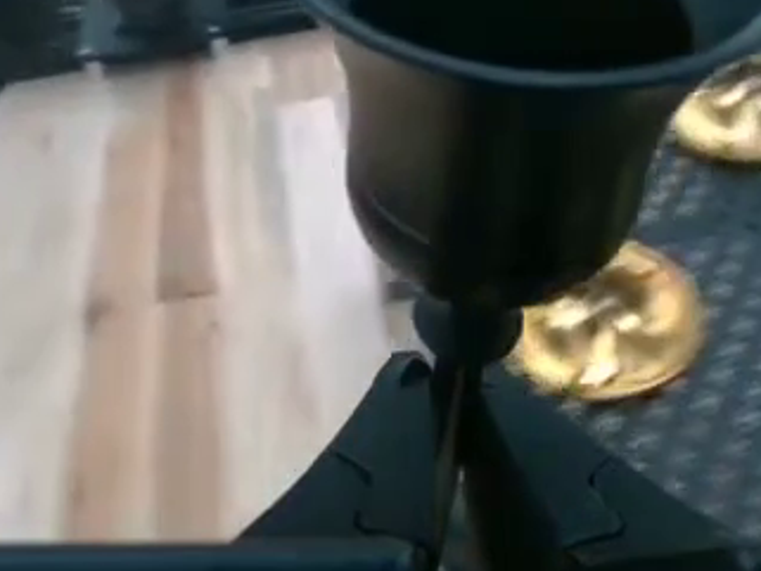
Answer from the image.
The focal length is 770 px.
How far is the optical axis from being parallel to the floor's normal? 41 degrees
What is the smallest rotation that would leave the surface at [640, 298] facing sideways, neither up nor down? 68 degrees
